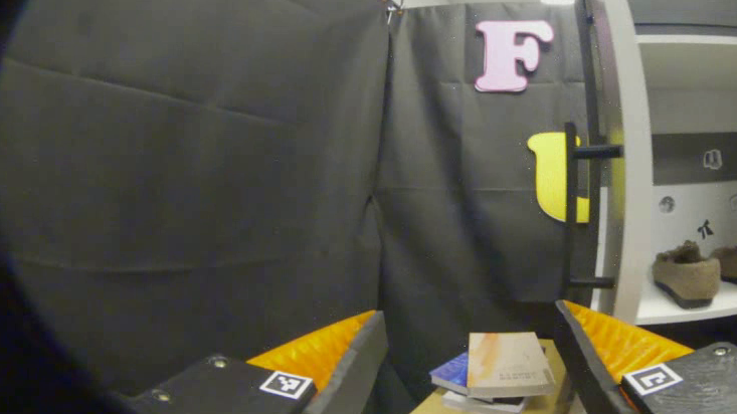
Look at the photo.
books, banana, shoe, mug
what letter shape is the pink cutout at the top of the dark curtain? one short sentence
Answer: It's shaped like a capital F.
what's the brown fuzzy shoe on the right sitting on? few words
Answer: a white shelf
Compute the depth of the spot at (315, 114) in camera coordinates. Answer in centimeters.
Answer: Around 89.1 cm.
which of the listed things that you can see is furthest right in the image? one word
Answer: shoe
